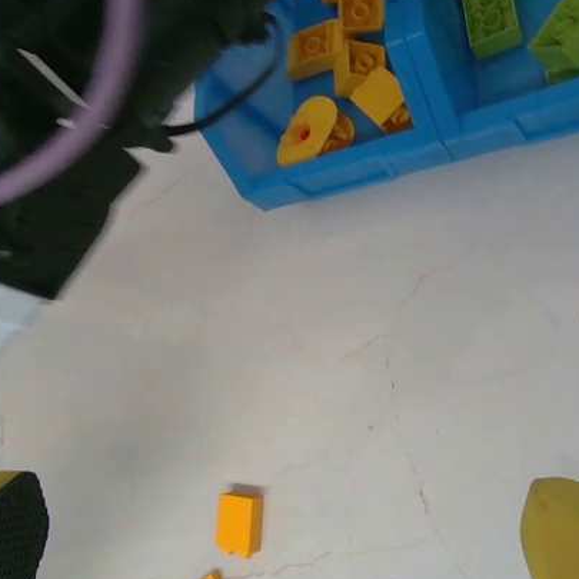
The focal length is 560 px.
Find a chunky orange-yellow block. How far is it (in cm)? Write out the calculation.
Position in the image: (239, 529)
Edges: (237, 553), (241, 493)
Size in the image = √((241 − 237)² + (553 − 493)²) = 60 px
Actual size ≈ 4.2 cm
Distance = focal length × actual size ÷ size in the image = 560 × 4.2 ÷ 60 = 39.2 cm
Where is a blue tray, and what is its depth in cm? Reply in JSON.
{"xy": [525, 110], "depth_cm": 31.8}
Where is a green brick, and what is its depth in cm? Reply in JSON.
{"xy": [491, 13], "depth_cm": 37.5}
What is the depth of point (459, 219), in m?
0.383
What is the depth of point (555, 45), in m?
0.344
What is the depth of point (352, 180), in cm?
39.9
